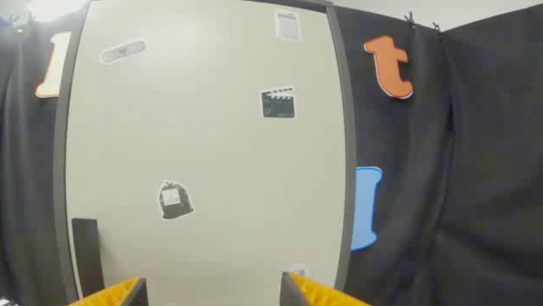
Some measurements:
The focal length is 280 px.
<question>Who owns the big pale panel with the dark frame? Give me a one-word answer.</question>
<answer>Unknown</answer>
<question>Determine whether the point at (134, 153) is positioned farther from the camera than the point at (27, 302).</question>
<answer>No.</answer>
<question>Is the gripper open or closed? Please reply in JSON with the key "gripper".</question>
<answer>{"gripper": "open"}</answer>
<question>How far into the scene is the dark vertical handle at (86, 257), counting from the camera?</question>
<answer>Around 26.4 centimetres.</answer>
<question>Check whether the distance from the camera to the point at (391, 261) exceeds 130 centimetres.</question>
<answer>No.</answer>
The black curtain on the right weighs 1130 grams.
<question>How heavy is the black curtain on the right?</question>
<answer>1130 grams</answer>
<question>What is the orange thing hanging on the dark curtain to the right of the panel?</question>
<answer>A letter t</answer>
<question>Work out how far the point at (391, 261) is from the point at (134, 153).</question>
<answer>Around 86.2 centimetres.</answer>
